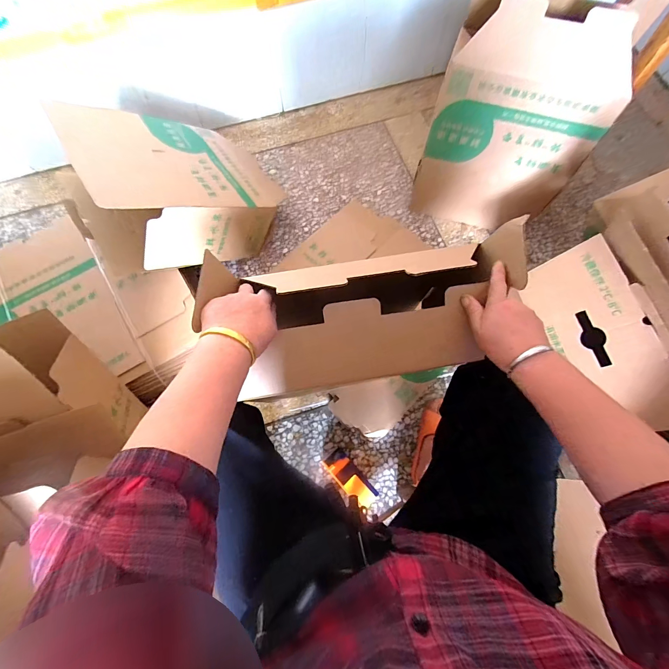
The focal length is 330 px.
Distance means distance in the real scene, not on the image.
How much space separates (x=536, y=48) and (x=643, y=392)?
0.73 metres

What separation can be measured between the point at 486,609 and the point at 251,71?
1.52m

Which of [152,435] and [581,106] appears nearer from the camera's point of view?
[152,435]

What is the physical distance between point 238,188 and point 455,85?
0.60 meters

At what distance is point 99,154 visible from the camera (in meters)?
0.74

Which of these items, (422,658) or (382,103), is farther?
(382,103)

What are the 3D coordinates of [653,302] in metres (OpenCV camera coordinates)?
(0.558, -0.056, 0.570)

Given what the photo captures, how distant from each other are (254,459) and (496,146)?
3.060ft

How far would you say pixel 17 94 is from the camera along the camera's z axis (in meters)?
1.02

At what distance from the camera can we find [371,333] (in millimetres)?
440

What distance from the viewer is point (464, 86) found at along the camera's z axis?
2.494ft

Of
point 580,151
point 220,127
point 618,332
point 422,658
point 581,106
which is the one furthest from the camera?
point 220,127

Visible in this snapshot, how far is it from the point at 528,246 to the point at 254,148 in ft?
3.53

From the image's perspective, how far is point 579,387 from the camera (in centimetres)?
33.4

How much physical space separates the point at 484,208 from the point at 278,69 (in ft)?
2.91

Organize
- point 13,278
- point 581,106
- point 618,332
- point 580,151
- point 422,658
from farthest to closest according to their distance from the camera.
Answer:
point 13,278
point 580,151
point 581,106
point 618,332
point 422,658

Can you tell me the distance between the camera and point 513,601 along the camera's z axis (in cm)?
23.7

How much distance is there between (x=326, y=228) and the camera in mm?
1034

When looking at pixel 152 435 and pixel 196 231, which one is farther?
pixel 196 231

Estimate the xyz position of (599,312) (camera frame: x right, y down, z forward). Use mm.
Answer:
(542, -46, 667)

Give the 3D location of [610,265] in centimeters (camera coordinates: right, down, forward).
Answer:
(54.1, -13.6, 64.0)

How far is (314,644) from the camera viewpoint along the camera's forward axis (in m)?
0.24

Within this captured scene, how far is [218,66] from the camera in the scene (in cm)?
111.3
